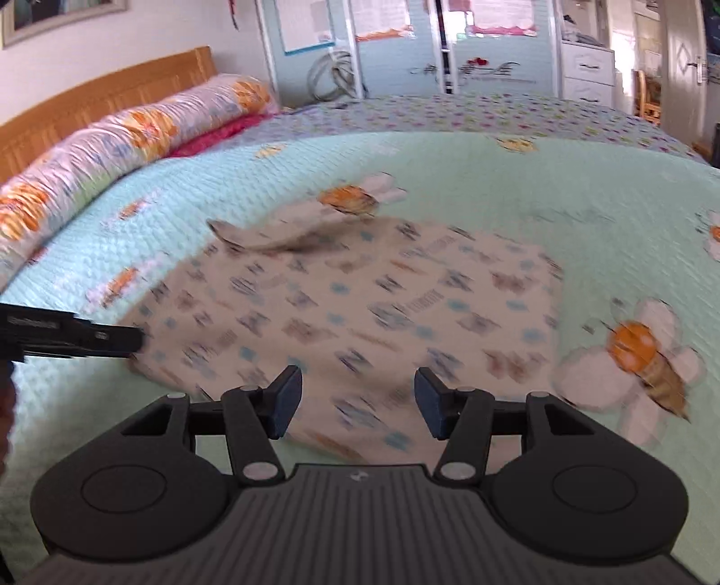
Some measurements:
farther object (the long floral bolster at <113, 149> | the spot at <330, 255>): the long floral bolster at <113, 149>
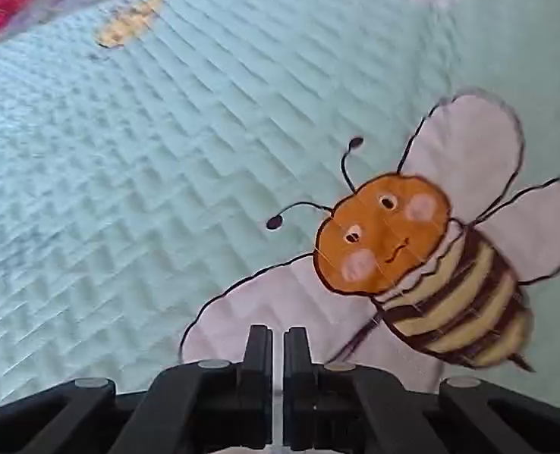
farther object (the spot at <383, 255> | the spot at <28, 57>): the spot at <28, 57>
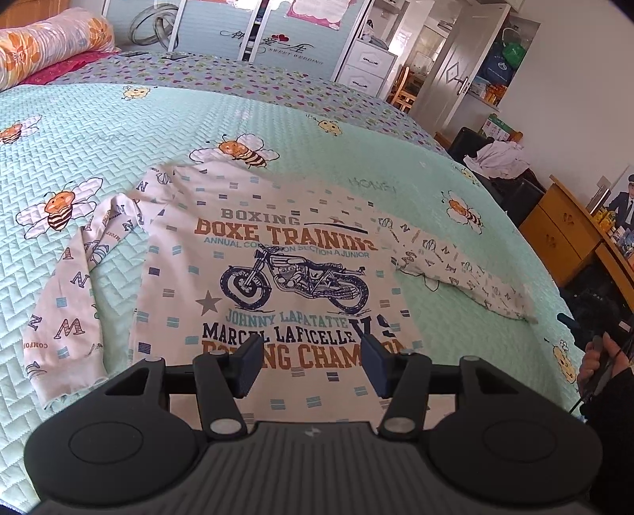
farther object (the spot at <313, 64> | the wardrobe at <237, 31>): the spot at <313, 64>
